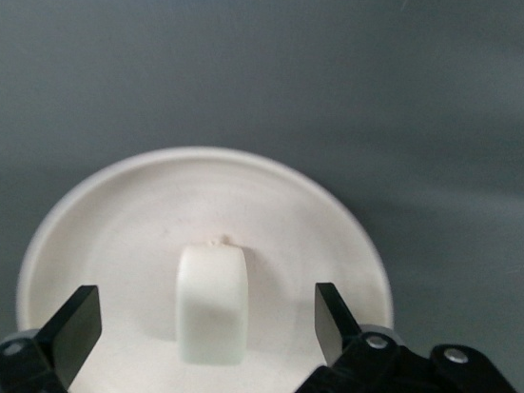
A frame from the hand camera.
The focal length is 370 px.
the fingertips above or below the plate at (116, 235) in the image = below
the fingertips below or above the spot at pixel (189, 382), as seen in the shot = above
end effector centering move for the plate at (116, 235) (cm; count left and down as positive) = (5.4, -2.1)
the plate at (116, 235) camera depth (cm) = 20.6
